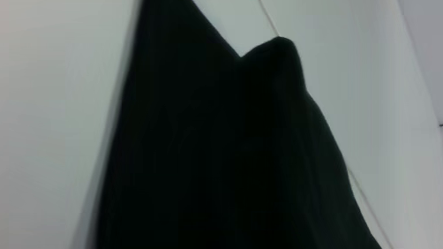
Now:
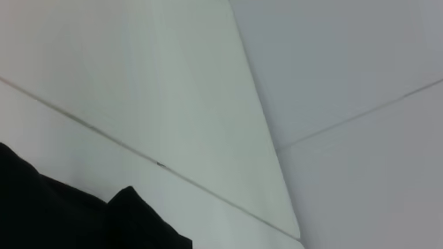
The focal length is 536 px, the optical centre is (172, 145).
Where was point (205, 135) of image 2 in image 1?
[421, 247]
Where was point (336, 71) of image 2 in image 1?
out of view
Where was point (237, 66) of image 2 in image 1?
out of view
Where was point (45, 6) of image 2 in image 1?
[345, 70]
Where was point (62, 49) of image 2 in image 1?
[350, 111]
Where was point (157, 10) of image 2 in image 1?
[401, 112]
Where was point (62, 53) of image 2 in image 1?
[350, 114]
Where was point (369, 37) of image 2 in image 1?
out of view
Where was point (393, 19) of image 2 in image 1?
out of view
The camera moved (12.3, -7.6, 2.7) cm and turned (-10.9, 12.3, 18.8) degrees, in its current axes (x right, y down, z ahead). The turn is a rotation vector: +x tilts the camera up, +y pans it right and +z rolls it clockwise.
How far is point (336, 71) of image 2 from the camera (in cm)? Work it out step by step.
Match in image 1: out of view, so can't triangulate
Estimated depth ~ 99.3 cm
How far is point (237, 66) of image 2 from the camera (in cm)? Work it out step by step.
Match in image 1: out of view, so can't triangulate
Estimated depth ~ 102.0 cm
